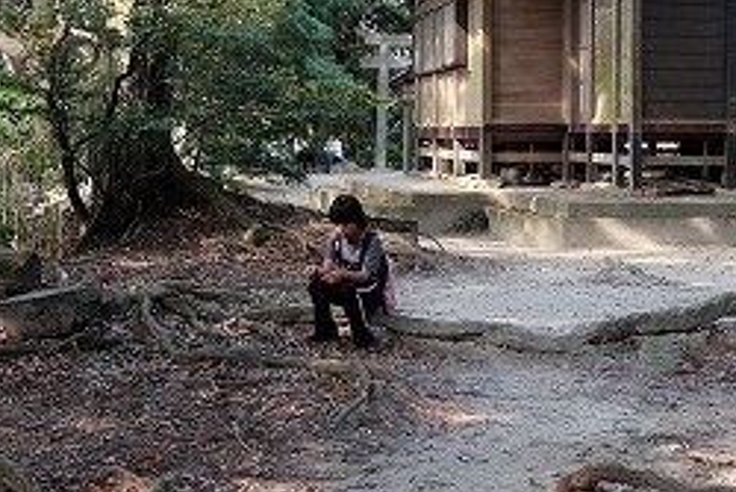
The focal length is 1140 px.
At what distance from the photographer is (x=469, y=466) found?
18.8ft

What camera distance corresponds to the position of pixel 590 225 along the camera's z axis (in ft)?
45.3

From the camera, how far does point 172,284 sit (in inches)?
385

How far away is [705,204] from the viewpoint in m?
14.0

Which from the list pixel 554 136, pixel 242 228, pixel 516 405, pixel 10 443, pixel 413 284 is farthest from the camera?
pixel 554 136

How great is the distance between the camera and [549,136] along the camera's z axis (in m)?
17.5

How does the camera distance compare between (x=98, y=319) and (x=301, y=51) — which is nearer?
(x=98, y=319)

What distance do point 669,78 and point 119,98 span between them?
706 cm

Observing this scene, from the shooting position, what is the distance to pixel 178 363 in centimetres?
760

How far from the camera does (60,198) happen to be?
14.7 meters

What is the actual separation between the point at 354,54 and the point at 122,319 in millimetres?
20501

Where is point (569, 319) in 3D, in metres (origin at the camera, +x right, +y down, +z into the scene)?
(1.62, 0.58, 9.30)

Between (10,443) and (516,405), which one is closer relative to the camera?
(10,443)

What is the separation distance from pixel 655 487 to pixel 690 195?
10139 millimetres

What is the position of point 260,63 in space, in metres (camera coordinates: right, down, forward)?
(-1.27, -2.15, 13.31)

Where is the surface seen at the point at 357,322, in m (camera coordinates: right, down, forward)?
(-0.07, 0.53, 8.04)

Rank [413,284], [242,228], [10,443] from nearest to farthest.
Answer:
1. [10,443]
2. [413,284]
3. [242,228]

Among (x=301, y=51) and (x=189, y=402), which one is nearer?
(x=189, y=402)

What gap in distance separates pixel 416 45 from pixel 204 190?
26.3 feet

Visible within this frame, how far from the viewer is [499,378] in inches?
298

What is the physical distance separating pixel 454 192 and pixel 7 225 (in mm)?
6148

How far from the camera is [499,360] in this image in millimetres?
8011

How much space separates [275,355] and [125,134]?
252 inches
